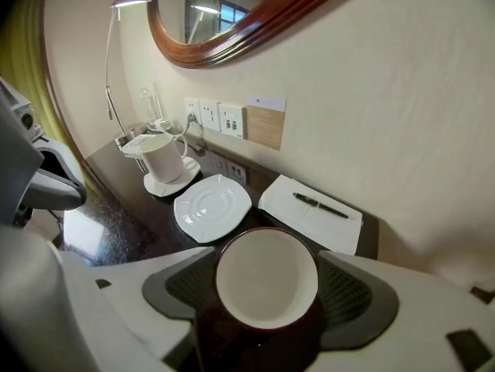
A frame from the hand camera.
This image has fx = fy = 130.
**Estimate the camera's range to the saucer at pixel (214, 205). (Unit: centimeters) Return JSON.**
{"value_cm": 25.4}

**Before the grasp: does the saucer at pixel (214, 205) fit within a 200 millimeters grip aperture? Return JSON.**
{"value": true}

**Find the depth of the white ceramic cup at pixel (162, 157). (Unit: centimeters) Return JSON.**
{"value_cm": 23.9}

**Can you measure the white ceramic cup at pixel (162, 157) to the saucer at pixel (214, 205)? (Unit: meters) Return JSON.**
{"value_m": 0.152}

